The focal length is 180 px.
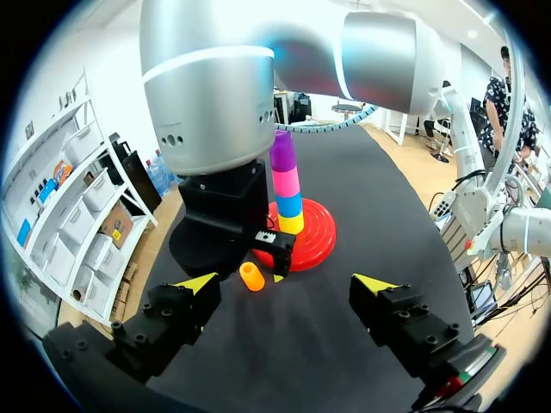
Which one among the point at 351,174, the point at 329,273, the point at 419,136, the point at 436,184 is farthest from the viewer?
the point at 419,136

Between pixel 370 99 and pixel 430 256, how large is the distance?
0.339 meters

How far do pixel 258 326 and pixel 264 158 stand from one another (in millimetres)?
524

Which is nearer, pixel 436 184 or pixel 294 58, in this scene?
pixel 294 58

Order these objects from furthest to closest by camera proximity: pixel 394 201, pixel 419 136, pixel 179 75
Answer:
pixel 419 136 → pixel 394 201 → pixel 179 75

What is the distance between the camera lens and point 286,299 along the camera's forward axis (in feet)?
0.898

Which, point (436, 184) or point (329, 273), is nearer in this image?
point (329, 273)

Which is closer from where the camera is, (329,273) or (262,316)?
(262,316)

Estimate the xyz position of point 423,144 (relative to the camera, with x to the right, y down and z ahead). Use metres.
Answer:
(2.169, -1.035, 2.080)

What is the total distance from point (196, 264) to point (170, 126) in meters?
0.100

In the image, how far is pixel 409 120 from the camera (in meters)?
2.057

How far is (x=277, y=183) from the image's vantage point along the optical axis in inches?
10.53

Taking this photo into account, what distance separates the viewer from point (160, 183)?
5.803ft

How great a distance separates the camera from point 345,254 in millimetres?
323

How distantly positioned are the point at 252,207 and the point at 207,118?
86 mm

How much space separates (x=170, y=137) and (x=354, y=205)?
15.86 inches

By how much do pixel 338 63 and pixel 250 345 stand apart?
35.8 centimetres

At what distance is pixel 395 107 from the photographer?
0.383 ft

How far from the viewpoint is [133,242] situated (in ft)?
3.751

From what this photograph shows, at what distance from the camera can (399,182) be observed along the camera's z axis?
1.507 ft

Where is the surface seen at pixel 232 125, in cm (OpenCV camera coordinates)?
(-3.0, -4.9, 9.4)

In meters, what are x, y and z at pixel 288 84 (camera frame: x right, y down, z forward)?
(0.005, -0.125, 0.149)

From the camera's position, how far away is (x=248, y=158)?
0.372 ft
